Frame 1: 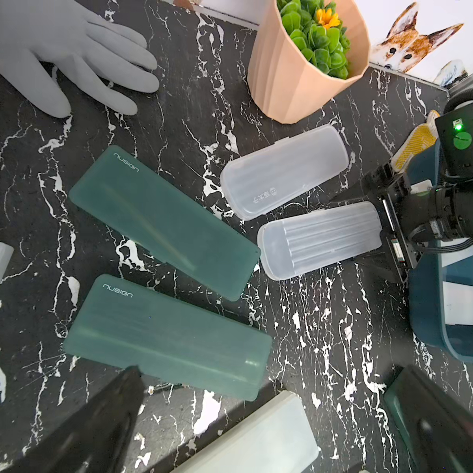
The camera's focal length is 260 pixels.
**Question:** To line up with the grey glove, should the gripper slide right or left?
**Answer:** Left

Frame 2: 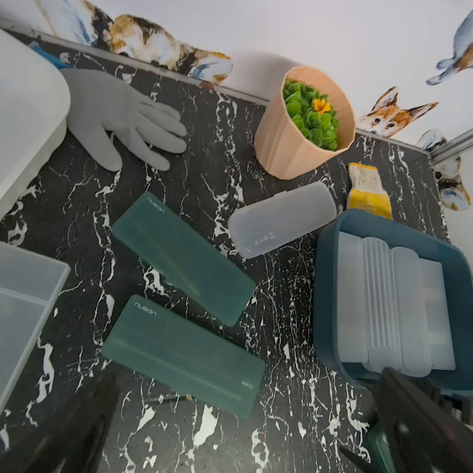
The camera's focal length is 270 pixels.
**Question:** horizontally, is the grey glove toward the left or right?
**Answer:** Left

